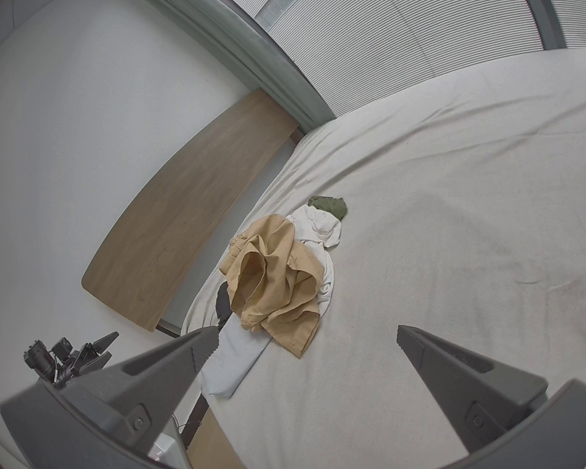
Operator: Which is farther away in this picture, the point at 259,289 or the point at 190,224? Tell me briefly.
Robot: The point at 190,224 sits farther back.
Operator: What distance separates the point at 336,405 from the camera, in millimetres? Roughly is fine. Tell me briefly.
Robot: Close to 217 mm.
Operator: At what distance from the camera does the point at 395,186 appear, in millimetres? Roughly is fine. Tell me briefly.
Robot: Close to 395 mm.
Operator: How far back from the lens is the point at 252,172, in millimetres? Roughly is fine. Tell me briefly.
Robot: 1050 mm.
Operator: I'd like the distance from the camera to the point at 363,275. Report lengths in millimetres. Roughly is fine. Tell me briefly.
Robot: Roughly 329 mm from the viewpoint.
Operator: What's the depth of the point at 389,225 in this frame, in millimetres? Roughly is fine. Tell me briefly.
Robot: It's 348 mm away.
